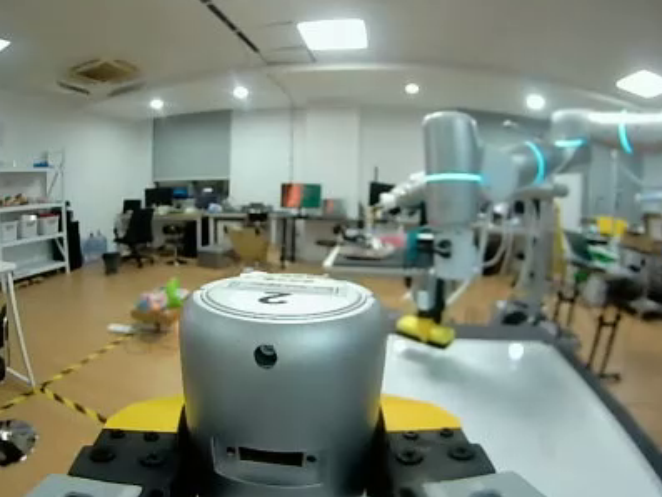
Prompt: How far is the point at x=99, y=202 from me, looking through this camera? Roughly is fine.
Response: 4.6 metres

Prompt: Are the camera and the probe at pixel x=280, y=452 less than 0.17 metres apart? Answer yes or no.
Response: yes

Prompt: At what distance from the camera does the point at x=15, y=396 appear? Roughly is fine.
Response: 1.2 metres

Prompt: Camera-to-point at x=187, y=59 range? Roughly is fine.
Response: 3.3 metres

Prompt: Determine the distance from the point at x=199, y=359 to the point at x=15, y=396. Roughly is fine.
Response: 2.2 metres

